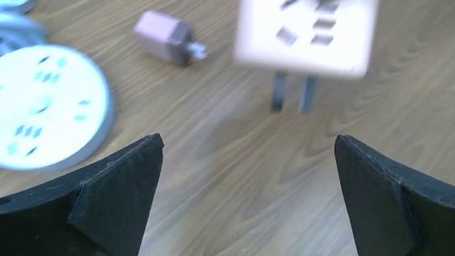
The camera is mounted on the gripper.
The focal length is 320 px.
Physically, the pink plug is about 6.5 cm in length.
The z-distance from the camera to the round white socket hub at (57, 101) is 24.8 cm.
